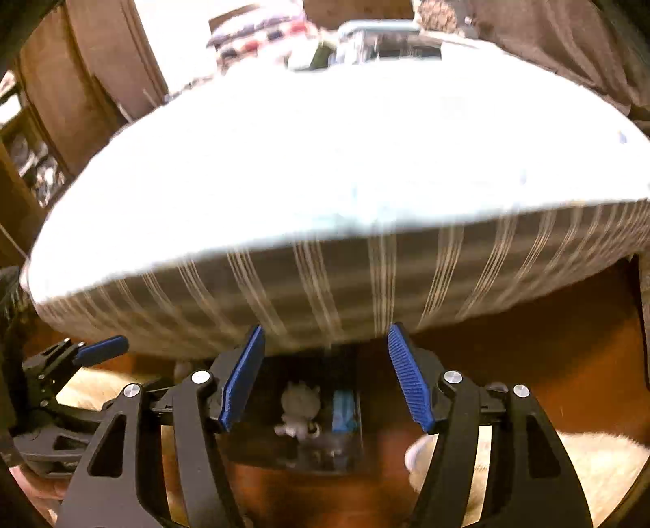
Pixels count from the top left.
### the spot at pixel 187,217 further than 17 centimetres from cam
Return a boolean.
false

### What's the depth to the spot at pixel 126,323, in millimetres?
187 millimetres

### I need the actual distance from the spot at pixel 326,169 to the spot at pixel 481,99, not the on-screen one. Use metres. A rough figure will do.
0.11 metres

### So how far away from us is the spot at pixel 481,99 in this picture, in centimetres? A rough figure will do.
10 centimetres

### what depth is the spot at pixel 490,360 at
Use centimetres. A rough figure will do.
42 centimetres

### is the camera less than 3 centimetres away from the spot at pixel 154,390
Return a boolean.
false

